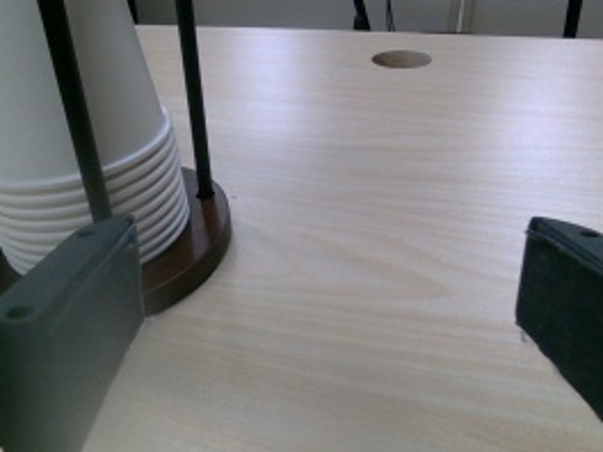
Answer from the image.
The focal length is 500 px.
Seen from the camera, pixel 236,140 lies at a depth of 29.8 centimeters.
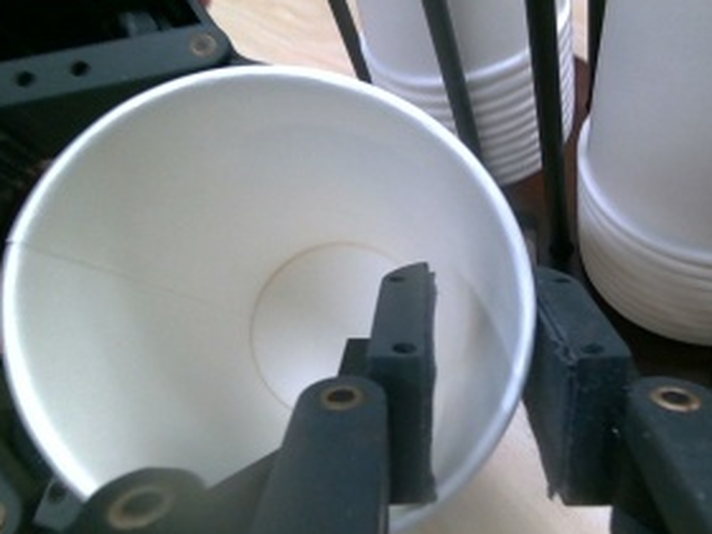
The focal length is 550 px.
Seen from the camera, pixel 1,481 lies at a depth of 9.0 centimeters.
